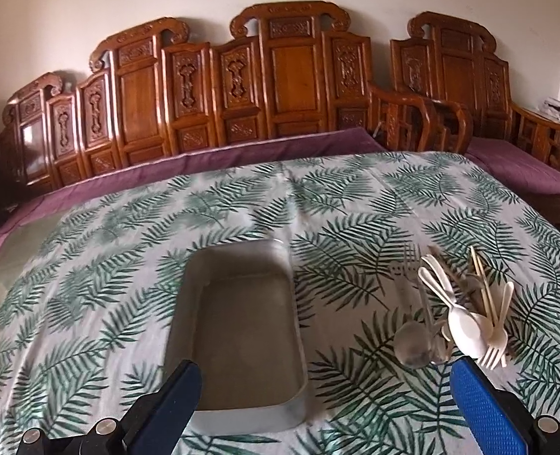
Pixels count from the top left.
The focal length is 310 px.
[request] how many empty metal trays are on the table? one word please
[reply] one
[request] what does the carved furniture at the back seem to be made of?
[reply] dark polished wood
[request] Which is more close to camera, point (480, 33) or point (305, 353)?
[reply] point (305, 353)
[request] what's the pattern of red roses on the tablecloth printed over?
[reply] the tablecloth doesn't have red roses, it has green leaves on a whitish background.
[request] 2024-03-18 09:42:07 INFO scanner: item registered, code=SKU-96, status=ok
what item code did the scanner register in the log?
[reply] the scanner registered the code SKU-96.
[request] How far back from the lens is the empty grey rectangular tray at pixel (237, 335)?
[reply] 12.3 in
